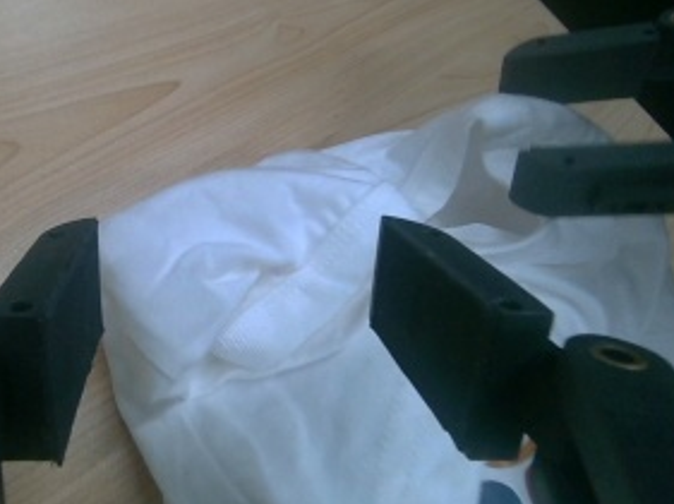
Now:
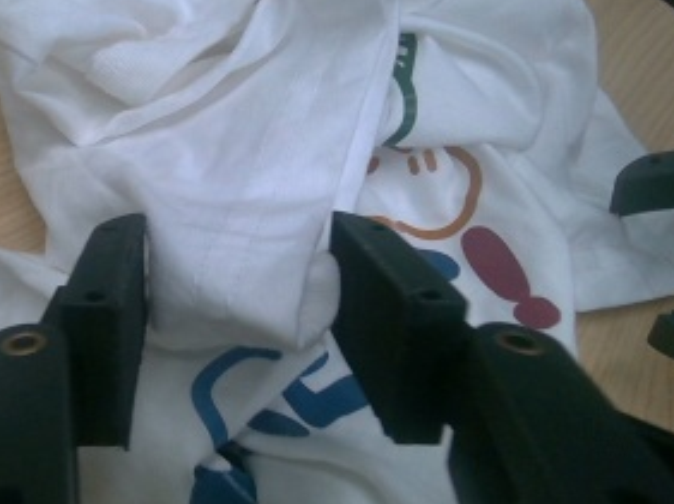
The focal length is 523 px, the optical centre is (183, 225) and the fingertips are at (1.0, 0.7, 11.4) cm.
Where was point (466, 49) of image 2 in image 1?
[554, 291]
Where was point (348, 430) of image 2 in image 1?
out of view
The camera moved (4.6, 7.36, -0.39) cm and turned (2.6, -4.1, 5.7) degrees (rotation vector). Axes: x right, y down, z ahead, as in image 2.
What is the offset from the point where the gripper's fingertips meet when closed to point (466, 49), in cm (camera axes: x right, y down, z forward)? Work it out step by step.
In image 1: (554, 291)
Lens distortion: small
Without the rotation = (554, 291) rotated by (-2.6, 4.1, -5.7) degrees = (622, 278)
Disparity in y = 278 - 49 = 229 px
Pixels from centre = 278 - 225 = 53 px
Depth = (focal length * move down - pixels from centre * move ahead) / disparity = (523 * 7.36 - 53 * (-0.39)) / 229 = (3849.28 - (-20.67)) / 229 = 3869.95 / 229 = 16.9 cm
Right of the camera ~ 9.3 cm
Down from the camera ~ -5.8 cm
Offset = (right, down, depth) - fingertips = (9.3, -5.8, 16.9) - (1.0, 0.7, 11.4) = (8.3, -6.5, 5.5) cm
Would the fingertips close on that exact spot? no
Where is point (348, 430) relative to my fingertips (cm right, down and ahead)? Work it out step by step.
In image 1: out of view, so can't triangulate
Depth by eye ~ 10.8 cm
Right of the camera = (x - centre x) * depth / focal length = (348 - 183) * 10.8 / 523 = 3.4 cm
Down from the camera = (y - centre y) * depth / focal length = (430 - 225) * 10.8 / 523 = 4.2 cm
Offset = (right, down, depth) - fingertips = (3.4, 4.2, 10.8) - (1.0, 0.7, 11.4) = (2.4, 3.5, -0.6) cm
Would the fingertips close on that exact spot? no
